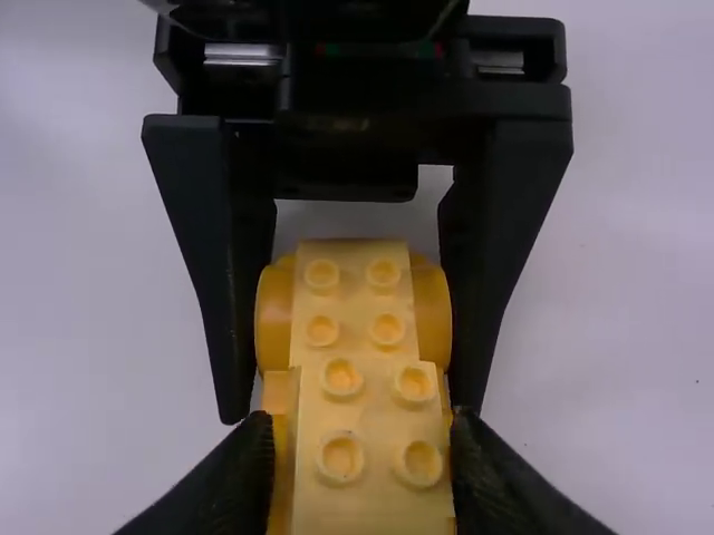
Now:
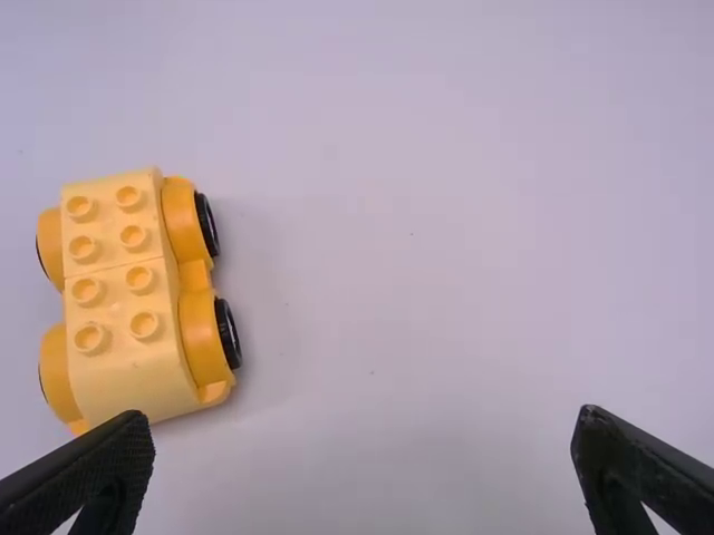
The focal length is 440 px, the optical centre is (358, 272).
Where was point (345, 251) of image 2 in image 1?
[607, 392]
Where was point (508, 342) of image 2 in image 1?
out of view
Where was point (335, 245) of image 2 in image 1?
[593, 381]
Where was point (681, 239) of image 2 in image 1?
out of view
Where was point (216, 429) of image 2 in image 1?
out of view
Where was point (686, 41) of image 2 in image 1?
out of view
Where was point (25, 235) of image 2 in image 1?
hidden
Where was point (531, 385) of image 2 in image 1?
out of view
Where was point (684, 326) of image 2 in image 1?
out of view
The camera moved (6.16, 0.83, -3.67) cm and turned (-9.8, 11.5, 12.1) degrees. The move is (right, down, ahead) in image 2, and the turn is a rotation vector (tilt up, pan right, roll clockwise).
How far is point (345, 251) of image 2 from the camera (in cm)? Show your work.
Match in image 1: (607, 392)
Lens distortion: small
Corrected for the turn = (607, 392) rotated by (9.8, -11.5, -12.1) degrees = (507, 268)
Parallax in x = 507 - 345 = 162 px
Pixels from centre = 507 - 358 = 149 px
Depth = (focal length * move right - pixels from centre * move ahead) / parallax = (440 * 6.16 - 149 * (-3.67)) / 162 = (2710.4 - (-546.83)) / 162 = 3257.23 / 162 = 20.1 cm
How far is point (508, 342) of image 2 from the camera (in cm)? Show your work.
Match in image 1: out of view, so can't triangulate
Depth: about 18.6 cm
